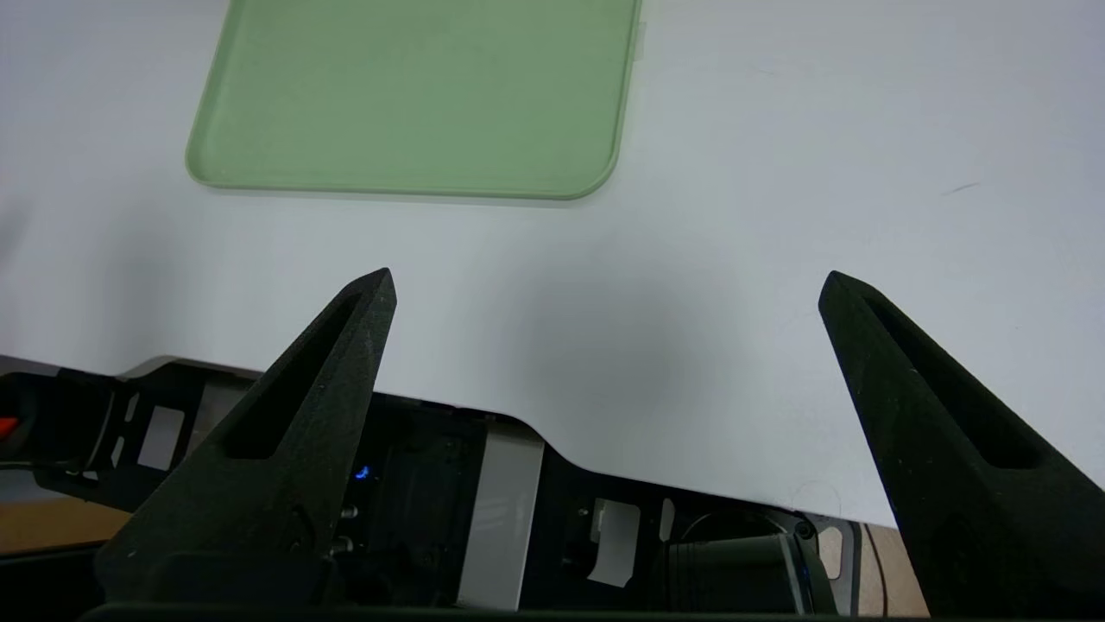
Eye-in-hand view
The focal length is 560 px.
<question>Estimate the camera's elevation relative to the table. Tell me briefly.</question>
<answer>The lens's height over the table is 34.0 centimetres.</answer>
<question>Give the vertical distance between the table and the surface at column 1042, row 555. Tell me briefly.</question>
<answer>The surface at column 1042, row 555 is 26.2 centimetres above the table.</answer>
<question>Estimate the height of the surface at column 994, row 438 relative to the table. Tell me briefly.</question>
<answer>Relative to the table, the height of the surface at column 994, row 438 is 24.6 centimetres.</answer>
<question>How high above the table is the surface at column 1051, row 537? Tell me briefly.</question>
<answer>The surface at column 1051, row 537 is 26.0 centimetres above the table.</answer>
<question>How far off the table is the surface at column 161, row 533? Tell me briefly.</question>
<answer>The surface at column 161, row 533 is 28.9 centimetres above the table.</answer>
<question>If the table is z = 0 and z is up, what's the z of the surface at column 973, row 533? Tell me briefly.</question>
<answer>Measured up from the table, the surface at column 973, row 533 is at 25.2 centimetres.</answer>
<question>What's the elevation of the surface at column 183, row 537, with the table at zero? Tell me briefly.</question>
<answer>Measured up from the table, the surface at column 183, row 537 is at 28.8 centimetres.</answer>
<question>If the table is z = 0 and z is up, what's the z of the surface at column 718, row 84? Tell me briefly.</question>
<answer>The surface at column 718, row 84 is 0.0 centimetres above the table.</answer>
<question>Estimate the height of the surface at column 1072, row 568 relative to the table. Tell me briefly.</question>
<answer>Relative to the table, the height of the surface at column 1072, row 568 is 26.2 centimetres.</answer>
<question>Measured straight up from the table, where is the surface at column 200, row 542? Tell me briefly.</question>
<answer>The surface at column 200, row 542 is 28.8 centimetres above the table.</answer>
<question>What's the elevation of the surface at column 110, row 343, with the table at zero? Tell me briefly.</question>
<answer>Measured up from the table, the surface at column 110, row 343 is at 0.0 centimetres.</answer>
